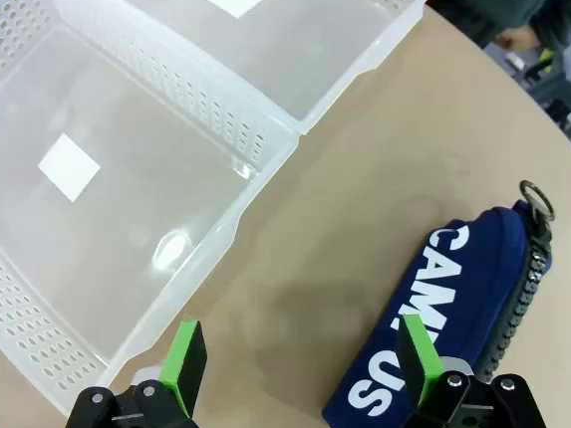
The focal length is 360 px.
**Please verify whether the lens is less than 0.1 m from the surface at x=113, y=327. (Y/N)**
N

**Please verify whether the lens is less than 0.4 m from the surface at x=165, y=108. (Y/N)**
Y

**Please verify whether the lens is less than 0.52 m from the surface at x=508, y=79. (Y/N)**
Y

